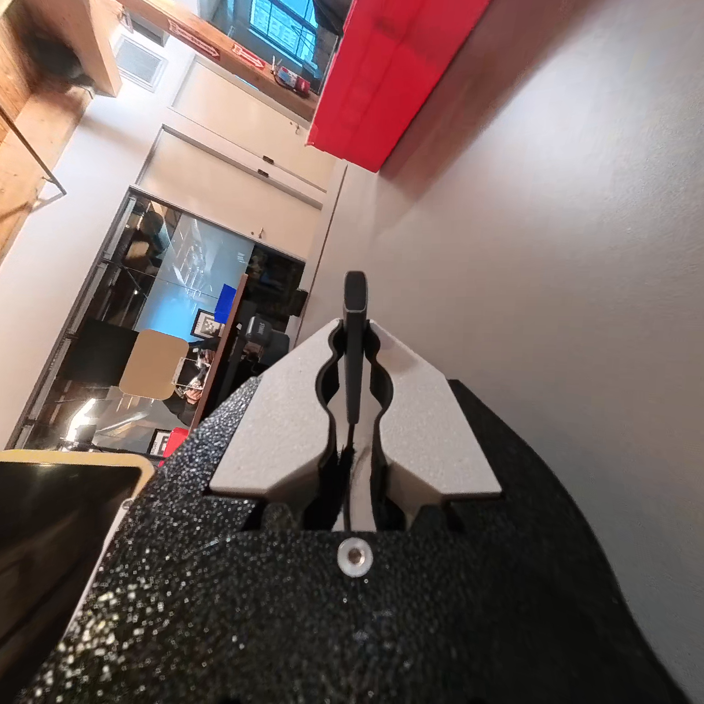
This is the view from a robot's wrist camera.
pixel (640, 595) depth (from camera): 7.5cm
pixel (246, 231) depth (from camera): 405.2cm
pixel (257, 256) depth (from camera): 411.9cm
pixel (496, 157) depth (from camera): 18.4cm
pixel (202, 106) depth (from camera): 396.0cm
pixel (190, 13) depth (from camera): 268.0cm
